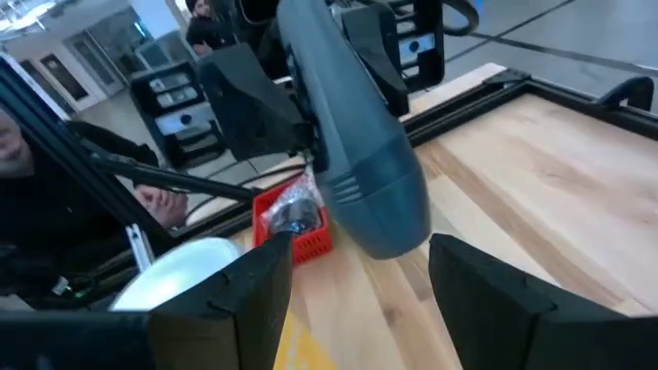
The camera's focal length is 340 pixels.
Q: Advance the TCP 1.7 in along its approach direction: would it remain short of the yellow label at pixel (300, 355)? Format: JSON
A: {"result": true}
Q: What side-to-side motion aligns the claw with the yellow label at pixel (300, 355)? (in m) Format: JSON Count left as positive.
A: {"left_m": 0.031}
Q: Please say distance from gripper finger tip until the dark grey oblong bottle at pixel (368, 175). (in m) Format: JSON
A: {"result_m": 0.024}
